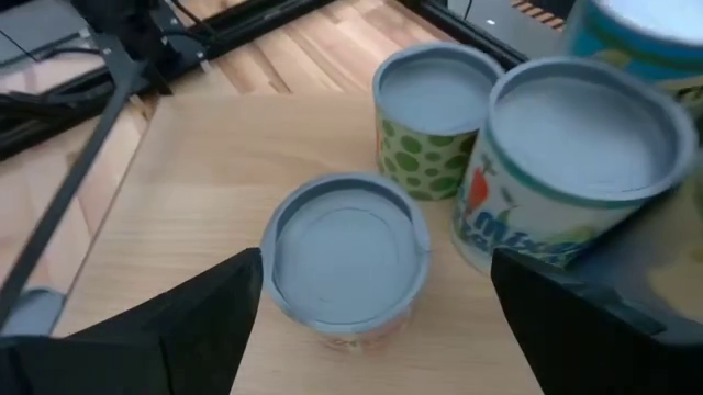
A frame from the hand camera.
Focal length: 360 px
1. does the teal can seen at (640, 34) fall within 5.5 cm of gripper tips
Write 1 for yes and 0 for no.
0
